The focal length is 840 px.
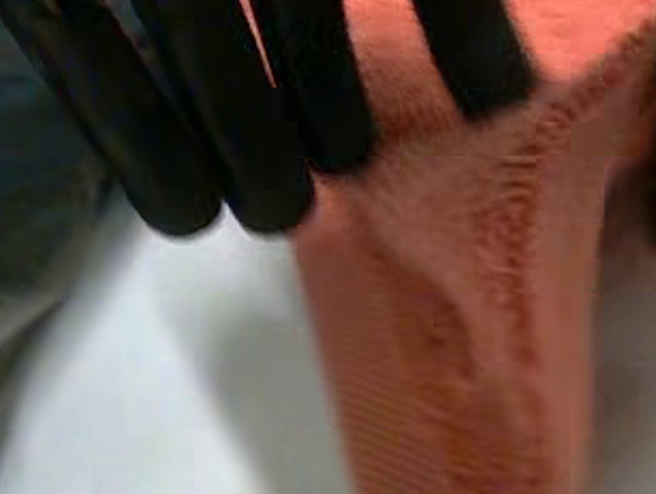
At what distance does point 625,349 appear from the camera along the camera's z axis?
134 mm

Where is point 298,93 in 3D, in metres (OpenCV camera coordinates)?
(-0.004, -0.024, 0.134)

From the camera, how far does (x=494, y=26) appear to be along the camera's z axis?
0.469ft

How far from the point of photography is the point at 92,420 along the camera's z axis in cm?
19.1

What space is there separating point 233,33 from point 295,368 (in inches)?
2.89

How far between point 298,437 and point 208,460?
0.80 inches

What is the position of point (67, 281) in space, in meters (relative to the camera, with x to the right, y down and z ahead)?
(-0.069, 0.009, 0.230)

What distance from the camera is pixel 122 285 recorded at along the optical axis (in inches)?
8.54

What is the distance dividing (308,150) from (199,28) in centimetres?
2.6

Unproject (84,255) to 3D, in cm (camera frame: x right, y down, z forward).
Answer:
(-6.5, 0.2, 23.4)

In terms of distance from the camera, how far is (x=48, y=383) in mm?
207

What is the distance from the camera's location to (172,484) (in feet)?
0.55

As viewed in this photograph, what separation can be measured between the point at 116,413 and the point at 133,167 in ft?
0.27

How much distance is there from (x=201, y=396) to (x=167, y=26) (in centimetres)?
8.5

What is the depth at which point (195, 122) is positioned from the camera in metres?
0.13

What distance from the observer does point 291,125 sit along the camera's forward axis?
0.13 meters

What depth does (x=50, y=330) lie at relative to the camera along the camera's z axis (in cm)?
22.0
